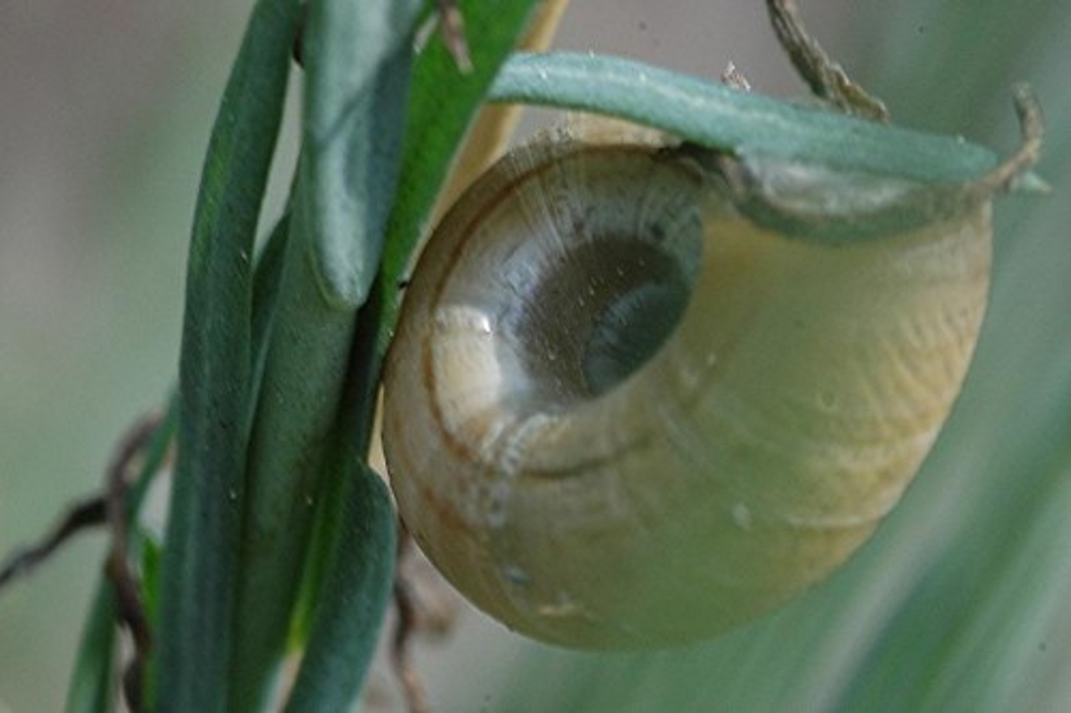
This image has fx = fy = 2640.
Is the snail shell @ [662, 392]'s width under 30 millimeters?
Yep.
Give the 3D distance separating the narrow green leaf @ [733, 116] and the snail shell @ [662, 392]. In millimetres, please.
7
